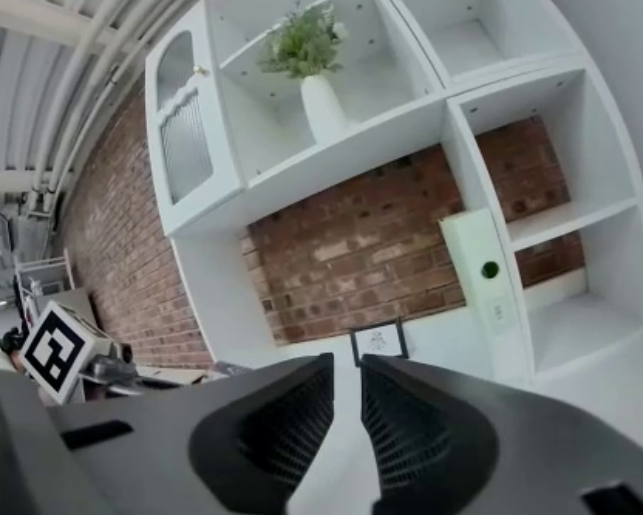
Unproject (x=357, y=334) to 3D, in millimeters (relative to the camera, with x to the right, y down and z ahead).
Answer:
(105, 230, 670)

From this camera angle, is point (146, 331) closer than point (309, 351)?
No

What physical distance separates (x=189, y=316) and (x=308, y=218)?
86.2 cm

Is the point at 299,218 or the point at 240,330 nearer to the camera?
the point at 240,330

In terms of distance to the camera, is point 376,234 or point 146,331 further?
point 146,331

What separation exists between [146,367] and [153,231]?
1.104 metres

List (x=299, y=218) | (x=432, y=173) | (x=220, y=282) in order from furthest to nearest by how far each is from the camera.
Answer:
(x=299, y=218)
(x=220, y=282)
(x=432, y=173)

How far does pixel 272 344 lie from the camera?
81.9 centimetres

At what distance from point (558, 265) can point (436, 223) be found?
0.394 m

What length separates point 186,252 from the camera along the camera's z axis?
0.619 metres

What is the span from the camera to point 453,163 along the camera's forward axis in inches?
17.73

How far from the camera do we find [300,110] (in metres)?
0.649

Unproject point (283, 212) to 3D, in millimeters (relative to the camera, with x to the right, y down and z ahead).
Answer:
(-135, -157, 810)

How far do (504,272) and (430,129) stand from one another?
325 millimetres

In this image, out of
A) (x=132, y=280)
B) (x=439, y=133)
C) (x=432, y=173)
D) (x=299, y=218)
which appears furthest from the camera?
(x=132, y=280)

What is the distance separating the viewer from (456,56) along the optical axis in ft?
1.467

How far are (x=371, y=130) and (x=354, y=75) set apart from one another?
36.9 centimetres

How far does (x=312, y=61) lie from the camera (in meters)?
0.402

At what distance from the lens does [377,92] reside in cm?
55.1

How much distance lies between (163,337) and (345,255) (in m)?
1.327

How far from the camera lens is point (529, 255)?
0.512 metres

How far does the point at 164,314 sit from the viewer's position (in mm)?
1254

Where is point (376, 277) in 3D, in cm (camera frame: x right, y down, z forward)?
(17.2, 6.4, 71.8)
